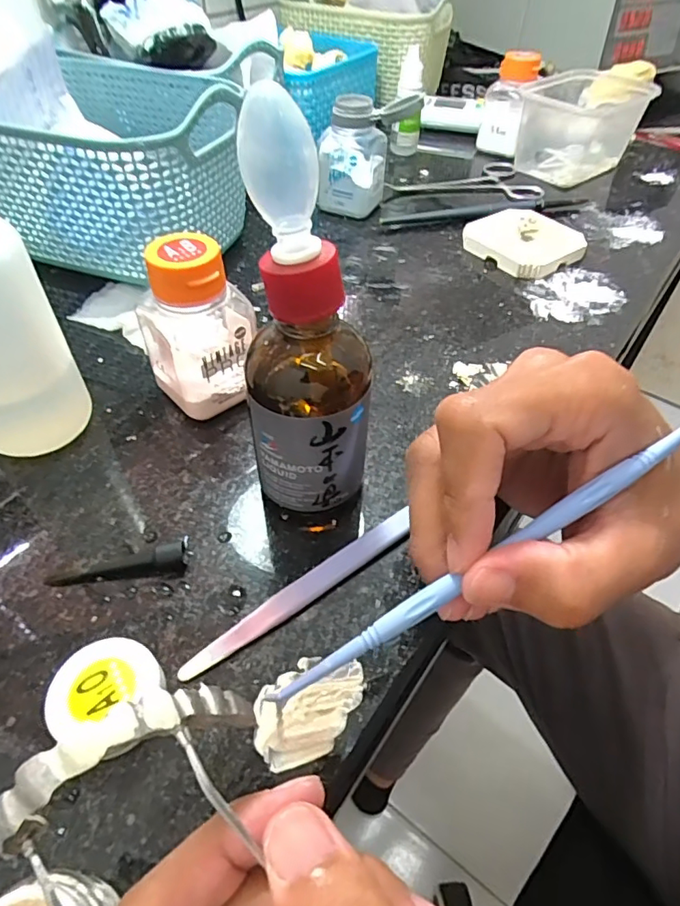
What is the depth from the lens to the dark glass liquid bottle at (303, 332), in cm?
16.8
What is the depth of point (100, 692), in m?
0.153
